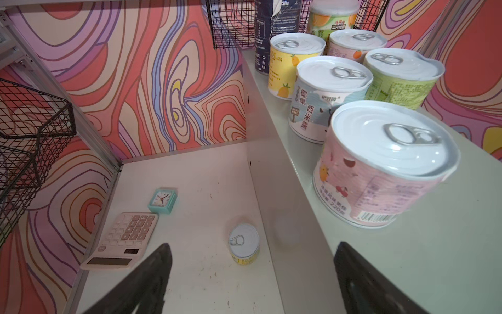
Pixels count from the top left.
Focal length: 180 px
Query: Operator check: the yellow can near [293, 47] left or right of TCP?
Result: Right.
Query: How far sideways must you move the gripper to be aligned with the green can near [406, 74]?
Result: Right 16.2 cm.
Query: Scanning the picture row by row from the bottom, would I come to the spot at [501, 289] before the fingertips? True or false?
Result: True.
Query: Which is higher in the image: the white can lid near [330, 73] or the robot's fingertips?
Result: The white can lid near [330, 73].
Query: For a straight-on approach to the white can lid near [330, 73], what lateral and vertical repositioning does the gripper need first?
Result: Right 8.3 cm, up 7.6 cm.
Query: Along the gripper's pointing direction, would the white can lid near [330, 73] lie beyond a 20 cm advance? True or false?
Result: False.
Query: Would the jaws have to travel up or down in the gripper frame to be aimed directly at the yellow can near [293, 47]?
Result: Up.
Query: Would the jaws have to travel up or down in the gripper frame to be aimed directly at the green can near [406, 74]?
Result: Up.
